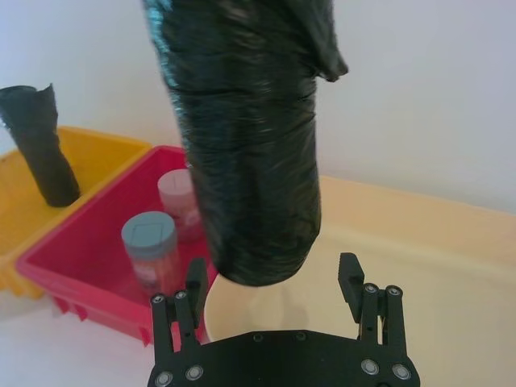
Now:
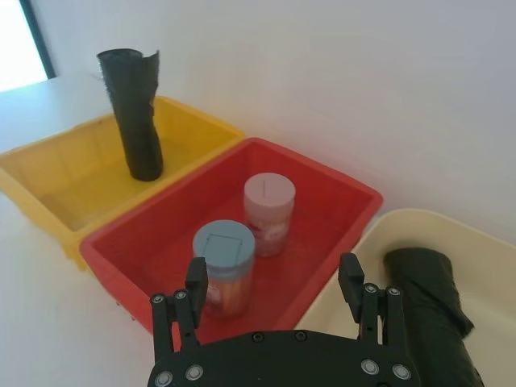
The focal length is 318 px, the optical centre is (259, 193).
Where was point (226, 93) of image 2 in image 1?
[125, 112]
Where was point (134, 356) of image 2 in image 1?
[91, 348]
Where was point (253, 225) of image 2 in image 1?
[172, 214]
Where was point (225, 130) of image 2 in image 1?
[131, 144]
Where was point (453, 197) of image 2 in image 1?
[325, 158]
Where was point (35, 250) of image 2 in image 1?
out of view
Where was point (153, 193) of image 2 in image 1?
[76, 208]
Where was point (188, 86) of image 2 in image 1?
[86, 112]
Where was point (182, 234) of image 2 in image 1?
[111, 241]
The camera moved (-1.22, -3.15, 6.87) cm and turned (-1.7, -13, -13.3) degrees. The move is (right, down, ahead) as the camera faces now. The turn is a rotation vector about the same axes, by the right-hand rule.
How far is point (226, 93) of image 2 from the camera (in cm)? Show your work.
In image 1: (125, 112)
Lens distortion: small
With the camera's turn undone = (125, 112) rotated by (1.7, 13, 13.3) degrees = (224, 88)
Shift in y = 88 - 93 = -5 px, too small to triangulate
Depth ~ 47.1 cm
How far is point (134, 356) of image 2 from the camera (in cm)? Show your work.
In image 1: (91, 348)
Lens distortion: small
With the camera's turn undone = (91, 348) rotated by (1.7, 13, 13.3) degrees = (150, 292)
Shift in y = 292 - 356 = -64 px
Pixels from centre = 292 - 193 = 99 px
Depth = (focal length * move down - pixels from centre * move ahead) / shift = (318 * (-3.15) - 99 * 6.87) / (-64) = (-1001.7 - 680.13) / (-64) = -1681.83 / (-64) = 26.3 cm
